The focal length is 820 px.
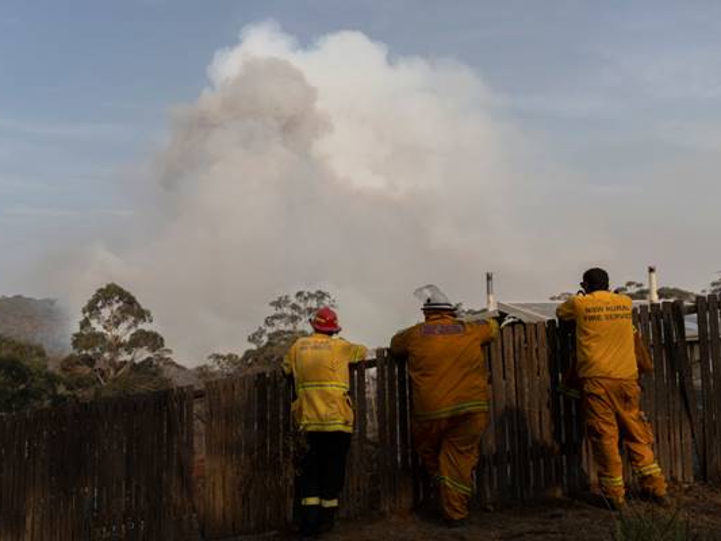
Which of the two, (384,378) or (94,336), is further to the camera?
(94,336)

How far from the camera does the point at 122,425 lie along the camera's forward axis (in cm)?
746

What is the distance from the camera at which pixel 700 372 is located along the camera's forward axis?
7.69m

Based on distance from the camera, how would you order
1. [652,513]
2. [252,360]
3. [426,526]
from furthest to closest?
[252,360] → [426,526] → [652,513]

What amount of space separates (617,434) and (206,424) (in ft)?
11.2

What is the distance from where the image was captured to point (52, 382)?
3320 cm

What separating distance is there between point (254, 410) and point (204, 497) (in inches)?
34.7

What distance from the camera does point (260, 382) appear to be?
7.03 m

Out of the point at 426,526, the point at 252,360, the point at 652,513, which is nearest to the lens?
the point at 652,513

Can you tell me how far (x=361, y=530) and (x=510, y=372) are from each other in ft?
6.16

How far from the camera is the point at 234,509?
700 cm

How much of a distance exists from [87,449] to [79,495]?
1.72 ft

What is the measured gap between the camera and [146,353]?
3866 centimetres

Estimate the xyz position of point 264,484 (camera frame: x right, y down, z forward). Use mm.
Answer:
(-821, 1833, 6978)

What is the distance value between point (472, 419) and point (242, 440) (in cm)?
200

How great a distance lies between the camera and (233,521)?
23.0 feet

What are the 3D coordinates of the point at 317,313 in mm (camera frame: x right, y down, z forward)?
(-360, 355, 6799)

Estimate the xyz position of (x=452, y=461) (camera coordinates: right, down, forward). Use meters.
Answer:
(0.73, 1.51, 6.49)

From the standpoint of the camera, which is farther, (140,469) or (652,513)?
(140,469)

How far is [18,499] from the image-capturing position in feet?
27.3

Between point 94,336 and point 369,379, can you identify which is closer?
point 369,379

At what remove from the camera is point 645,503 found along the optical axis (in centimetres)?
665

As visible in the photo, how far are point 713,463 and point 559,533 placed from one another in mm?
2266
